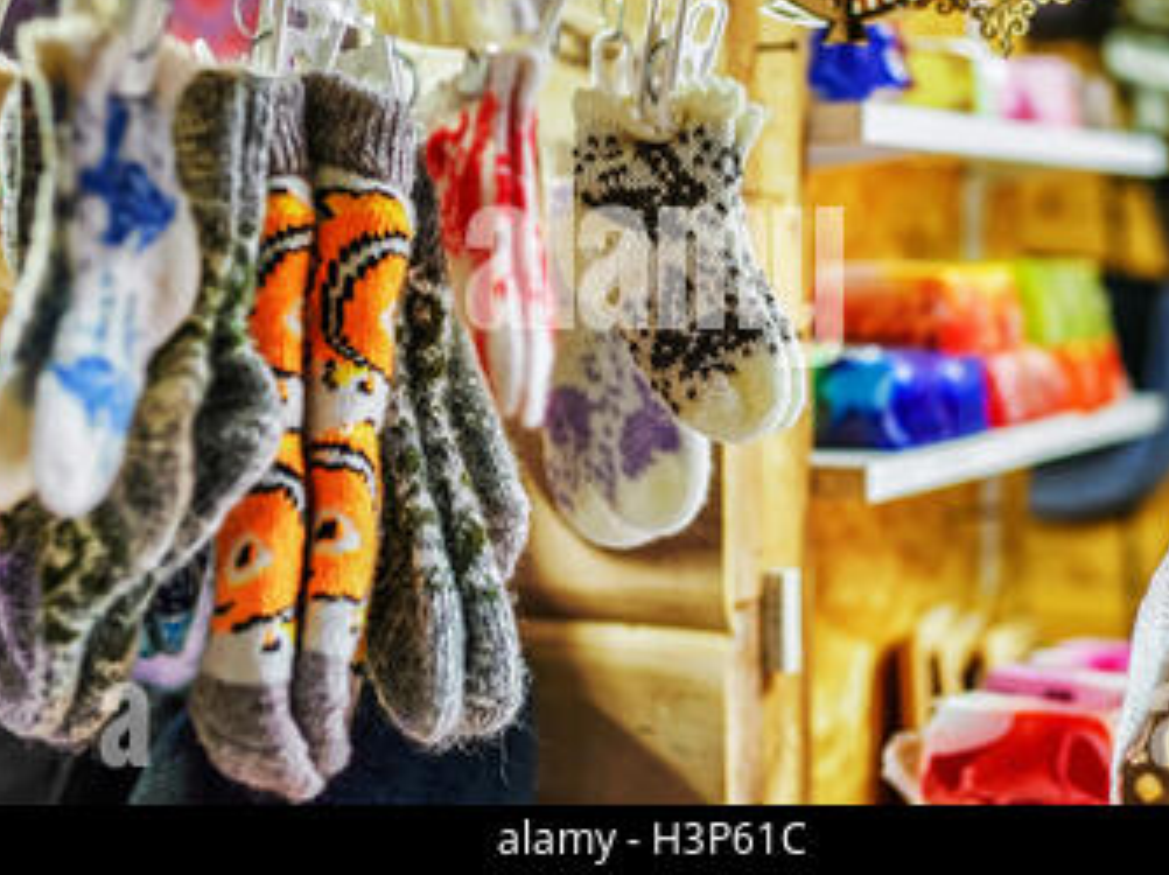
With the child's knitted sock near (267, 523) set to zero depth, the wooden shelf near (981, 453) sits at 0.792 metres.
The z-distance from the camera to pixel (47, 453) is 0.820 metres.
Of the pair pixel (953, 414) and pixel (677, 610), the one farther out is pixel (953, 414).
